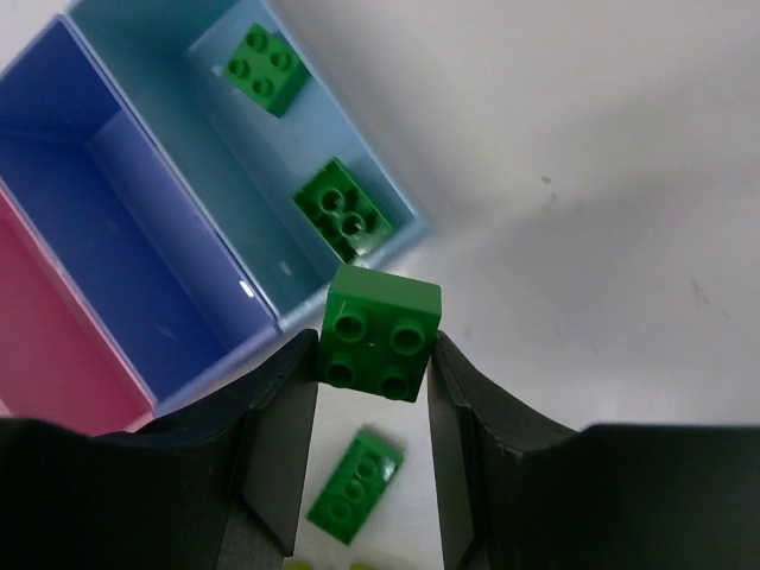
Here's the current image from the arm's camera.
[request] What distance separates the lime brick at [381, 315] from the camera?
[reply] 5.0 inches
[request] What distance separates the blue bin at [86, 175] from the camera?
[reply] 10.3 inches
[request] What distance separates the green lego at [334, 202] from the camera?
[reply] 9.4 inches
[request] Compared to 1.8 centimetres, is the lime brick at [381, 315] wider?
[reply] Yes
